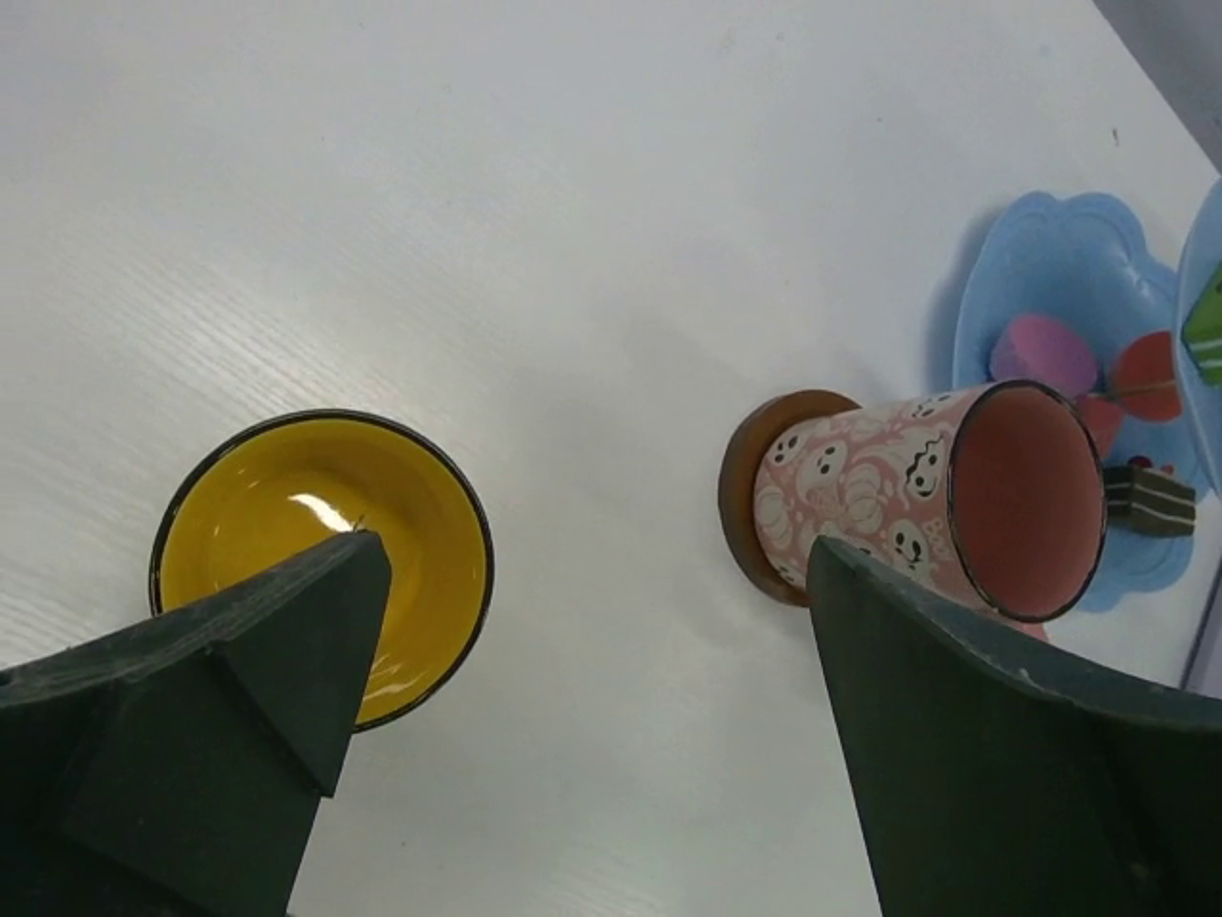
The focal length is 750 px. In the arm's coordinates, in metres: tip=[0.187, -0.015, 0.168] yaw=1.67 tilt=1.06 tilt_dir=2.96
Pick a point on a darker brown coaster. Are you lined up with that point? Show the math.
Darker brown coaster: at (783, 411)
Going straight down, the gripper lands at: (491, 545)
Error right in the picture ≈ 0.164 m
Error up in the picture ≈ 0.065 m
Picture right, in the arm's axes = (cos(yaw), sin(yaw)) = (cos(1.67), sin(1.67)) = (-0.099, 0.995)
Picture up, in the arm's axes = (-sin(yaw), cos(yaw)) = (-0.995, -0.099)
Move = error right × picture right + error up × picture up = 0.164 × (-0.099, 0.995) + 0.065 × (-0.995, -0.099) = (-0.081, 0.157) m
Goal = tip + move = (0.187, -0.015) + (-0.081, 0.157) = (0.106, 0.142) m
Distance to move = √((-0.081)² + 0.157²) = 0.177 m
Lined up (within 0.02 m)? 0.177 ≥ 0.02, so no
